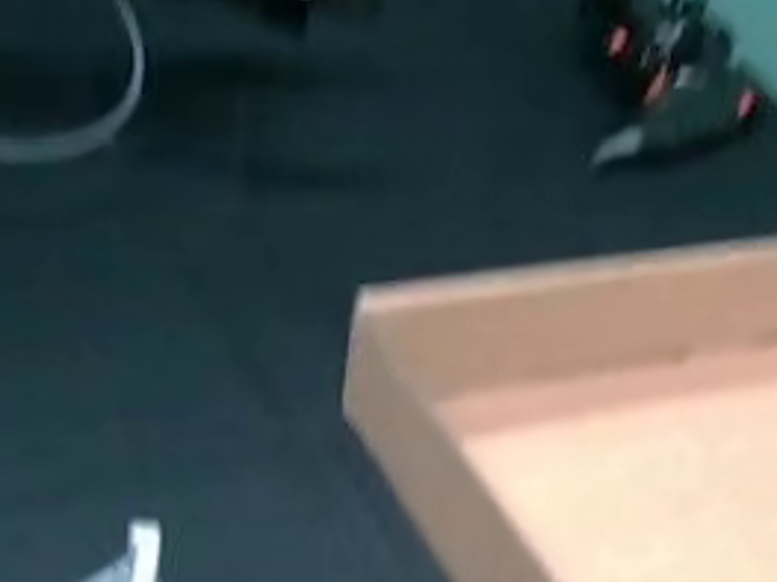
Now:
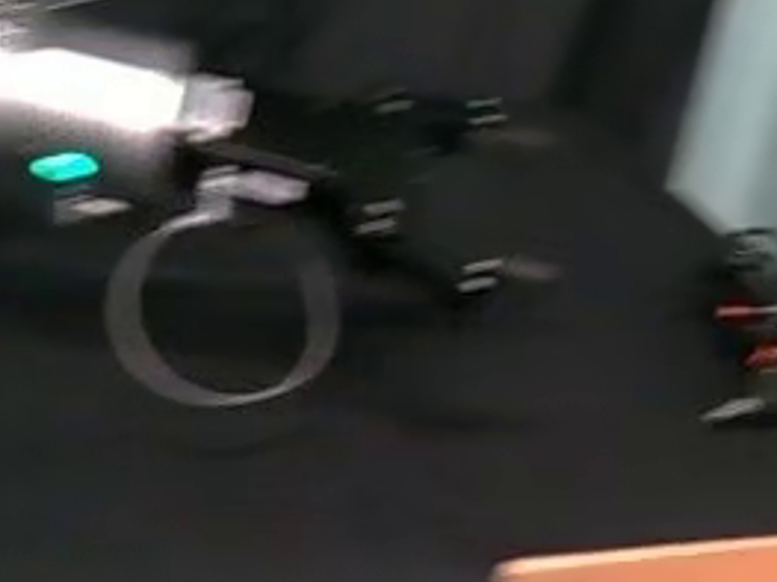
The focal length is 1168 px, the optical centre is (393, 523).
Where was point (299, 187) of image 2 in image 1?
out of view
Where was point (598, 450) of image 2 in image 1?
[471, 196]
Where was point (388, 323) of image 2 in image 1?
[231, 77]
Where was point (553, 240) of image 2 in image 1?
out of view
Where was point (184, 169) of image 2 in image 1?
out of view
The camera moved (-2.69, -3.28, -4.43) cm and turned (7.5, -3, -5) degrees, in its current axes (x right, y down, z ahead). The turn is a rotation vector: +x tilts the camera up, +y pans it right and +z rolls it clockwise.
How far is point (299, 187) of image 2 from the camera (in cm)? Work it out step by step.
Same point in image 1: out of view, so can't triangulate
Depth by eye ≈ 42.6 cm
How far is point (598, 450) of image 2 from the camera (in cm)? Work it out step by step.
Same point in image 1: (471, 196)
Lens distortion: small
Corrected for the turn = (471, 196) rotated by (-7.5, 3, 5) degrees = (551, 365)
Disparity in y = 365 - 450 = -85 px
Pixels from centre = 365 - 523 = -158 px
Depth = (focal length * move down - pixels from centre * move ahead) / disparity = (1168 * (-3.28) - (-158) * (-4.43)) / (-85) = (-3831.04 - 699.94) / (-85) = -4530.98 / (-85) = 53.3 cm
